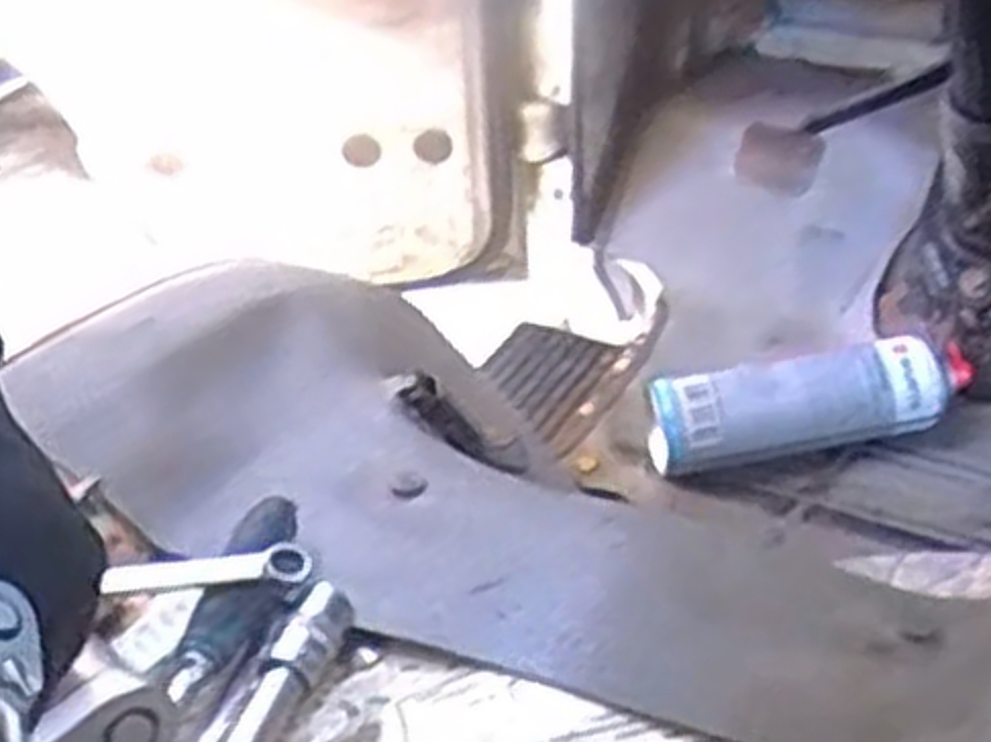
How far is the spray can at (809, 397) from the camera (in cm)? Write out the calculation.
Edges: (648, 432), (972, 375)
Physical span ≈ 22.5 cm
Span in the image = √((972 - 648)² + (432 - 375)²) = 329 px
Focal length ≈ 1400 px
Depth = focal length × physical span / span in the image = 1400 × 22.5 / 329 = 95.7 cm
